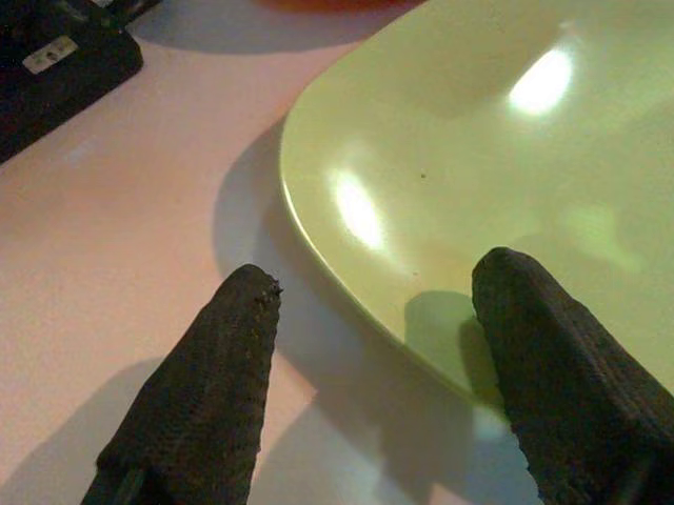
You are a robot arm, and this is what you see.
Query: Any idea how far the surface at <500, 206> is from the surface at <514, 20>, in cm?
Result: 7.8 cm
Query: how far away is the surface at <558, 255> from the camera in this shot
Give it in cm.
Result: 12.2 cm
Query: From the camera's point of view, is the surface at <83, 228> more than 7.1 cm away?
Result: Yes
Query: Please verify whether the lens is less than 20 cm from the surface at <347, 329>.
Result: Yes
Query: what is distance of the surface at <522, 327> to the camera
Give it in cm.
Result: 7.9 cm
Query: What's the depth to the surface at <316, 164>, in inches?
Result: 5.0 in
